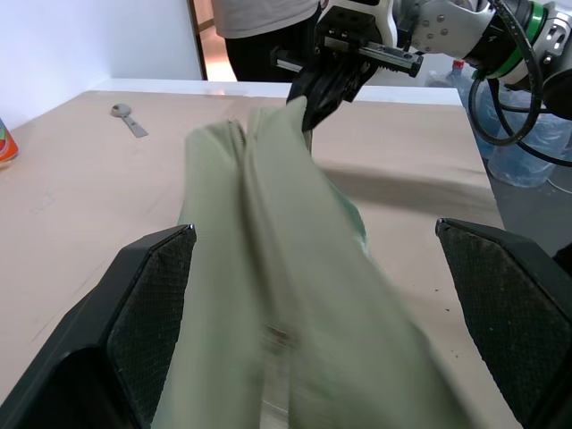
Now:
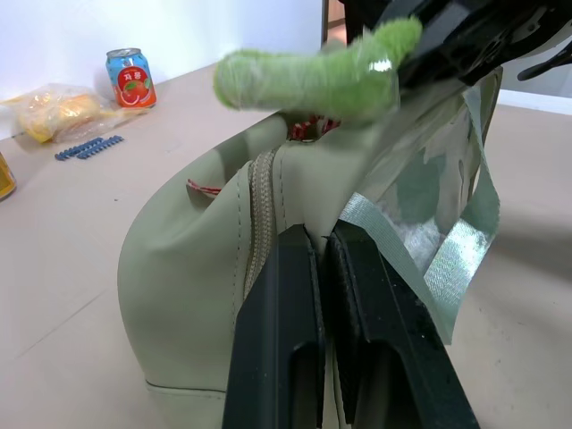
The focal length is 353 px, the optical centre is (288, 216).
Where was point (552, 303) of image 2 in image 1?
[413, 288]
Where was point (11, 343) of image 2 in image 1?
out of view
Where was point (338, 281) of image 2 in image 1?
on the gripper
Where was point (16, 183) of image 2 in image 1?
out of view
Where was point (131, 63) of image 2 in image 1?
out of view
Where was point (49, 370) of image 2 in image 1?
out of view
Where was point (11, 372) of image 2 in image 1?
out of view
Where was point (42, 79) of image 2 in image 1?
out of view
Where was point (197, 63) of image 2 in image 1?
[61, 96]
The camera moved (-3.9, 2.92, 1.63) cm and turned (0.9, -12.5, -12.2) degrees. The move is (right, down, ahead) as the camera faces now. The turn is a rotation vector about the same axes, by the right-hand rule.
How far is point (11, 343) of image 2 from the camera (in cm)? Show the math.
Match in image 1: out of view, so can't triangulate
Estimated depth: about 23.3 cm
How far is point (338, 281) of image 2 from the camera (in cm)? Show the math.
Match in image 1: it moves with the camera, so can't triangulate
Estimated depth: about 7.1 cm
